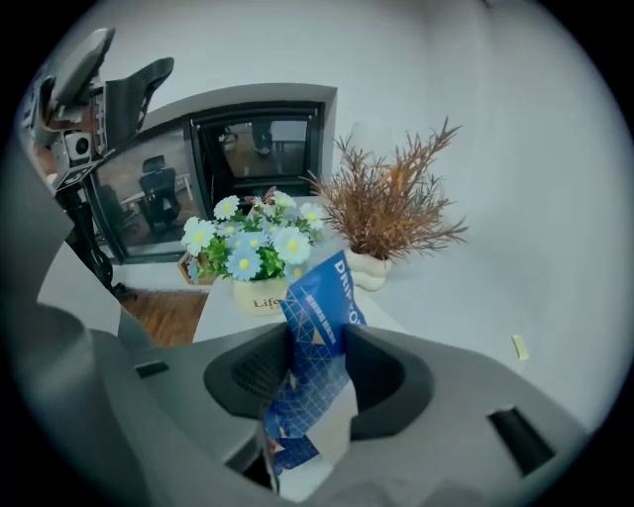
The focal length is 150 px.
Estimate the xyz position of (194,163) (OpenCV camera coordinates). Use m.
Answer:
(-0.930, -0.652, 0.829)

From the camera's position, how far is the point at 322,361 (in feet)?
0.318

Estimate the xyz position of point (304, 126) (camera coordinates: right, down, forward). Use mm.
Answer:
(-100, -866, 857)

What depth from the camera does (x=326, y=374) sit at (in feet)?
0.318

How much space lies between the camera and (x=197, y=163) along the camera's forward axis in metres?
0.844

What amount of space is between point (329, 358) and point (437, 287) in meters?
0.337

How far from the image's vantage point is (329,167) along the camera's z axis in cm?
79.6

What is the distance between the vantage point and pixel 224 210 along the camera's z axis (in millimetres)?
165

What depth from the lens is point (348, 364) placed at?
98 mm

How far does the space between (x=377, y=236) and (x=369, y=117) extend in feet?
2.688

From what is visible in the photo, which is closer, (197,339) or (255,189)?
(197,339)

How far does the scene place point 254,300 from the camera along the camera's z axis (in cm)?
20.5

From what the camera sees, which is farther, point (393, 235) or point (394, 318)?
point (394, 318)

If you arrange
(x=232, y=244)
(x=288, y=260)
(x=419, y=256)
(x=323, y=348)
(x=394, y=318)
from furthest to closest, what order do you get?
(x=419, y=256), (x=394, y=318), (x=232, y=244), (x=288, y=260), (x=323, y=348)

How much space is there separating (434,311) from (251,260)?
1.107 feet

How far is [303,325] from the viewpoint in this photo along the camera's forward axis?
0.320 feet

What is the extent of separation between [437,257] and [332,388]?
18.51 inches

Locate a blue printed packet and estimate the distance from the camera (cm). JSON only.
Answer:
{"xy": [319, 328], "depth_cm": 9.8}
